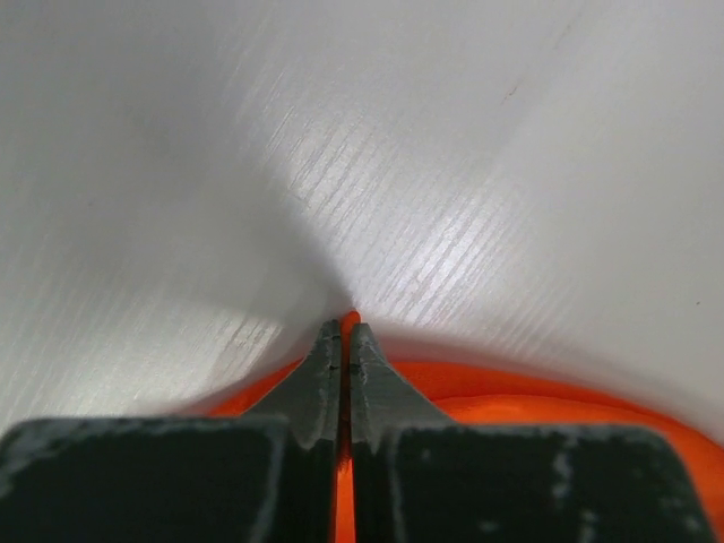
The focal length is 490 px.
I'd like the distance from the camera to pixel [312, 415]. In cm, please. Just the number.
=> 7.9
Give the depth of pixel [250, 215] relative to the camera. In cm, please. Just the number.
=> 12.4
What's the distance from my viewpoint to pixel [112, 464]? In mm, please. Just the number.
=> 32
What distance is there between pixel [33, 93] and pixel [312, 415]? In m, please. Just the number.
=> 0.084
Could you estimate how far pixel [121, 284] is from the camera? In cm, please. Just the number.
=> 12.2
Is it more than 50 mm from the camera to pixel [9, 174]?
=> yes
